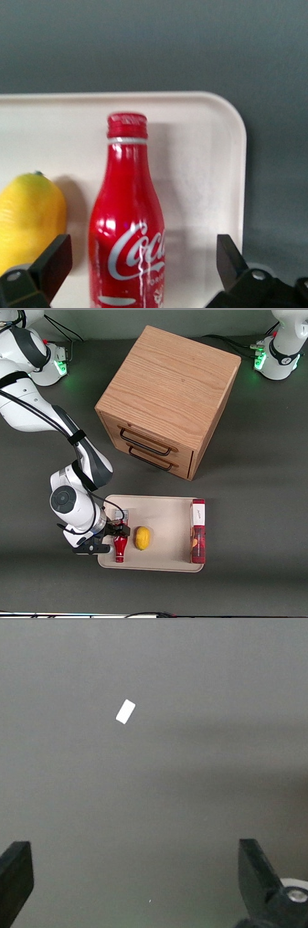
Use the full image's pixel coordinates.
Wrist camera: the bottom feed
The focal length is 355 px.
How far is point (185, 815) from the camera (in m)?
0.614
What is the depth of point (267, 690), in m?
0.555
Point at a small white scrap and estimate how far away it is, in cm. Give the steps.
Pixel: (126, 712)
Endpoints: (120, 722), (131, 701)
Size in the image = sqrt((131 - 120)^2 + (722 - 701)^2) = 24 px
Real size ≈ 3.8 cm
Distance = focal length * real size / size in the image = 355 * 3.8 / 24 = 56.2 cm
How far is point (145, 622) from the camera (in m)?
0.528
